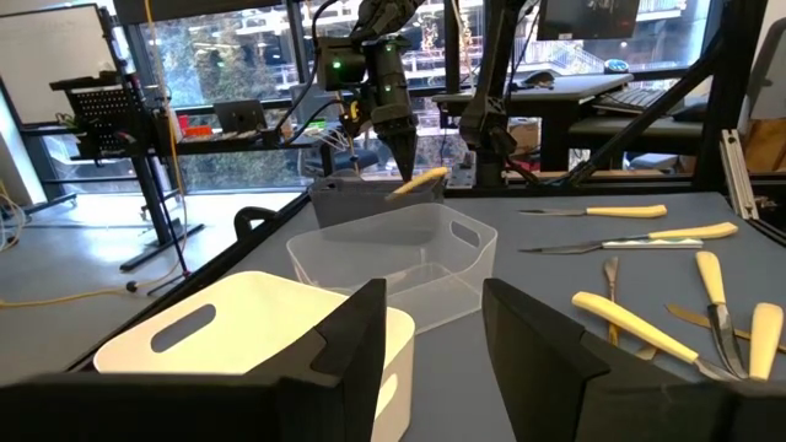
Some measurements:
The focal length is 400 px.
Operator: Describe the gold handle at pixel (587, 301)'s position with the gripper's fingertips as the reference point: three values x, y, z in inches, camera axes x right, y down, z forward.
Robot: (7.0, 2.2, 11.0)
